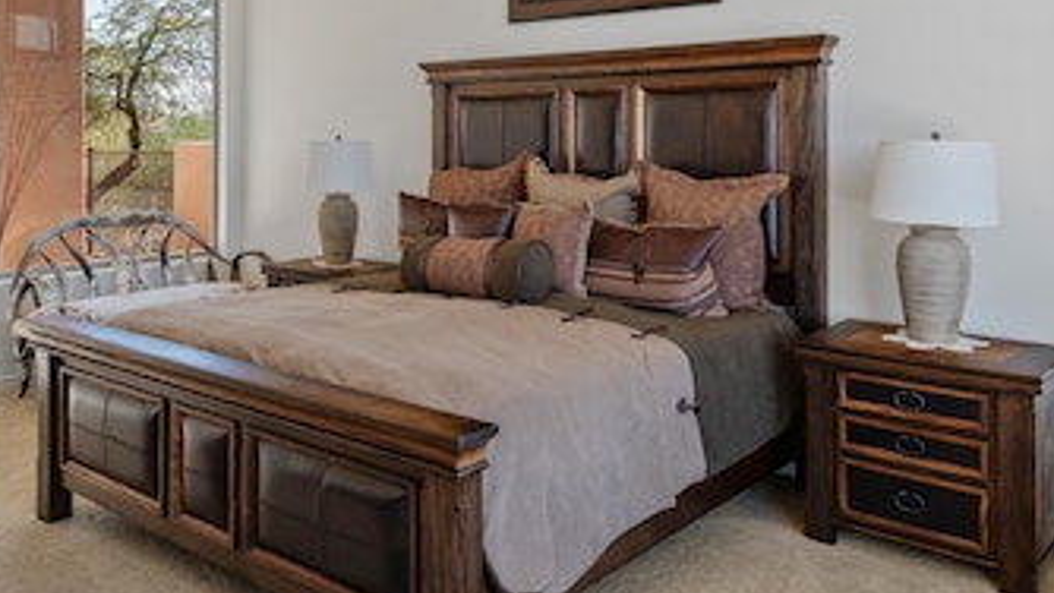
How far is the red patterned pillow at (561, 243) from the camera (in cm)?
373.4
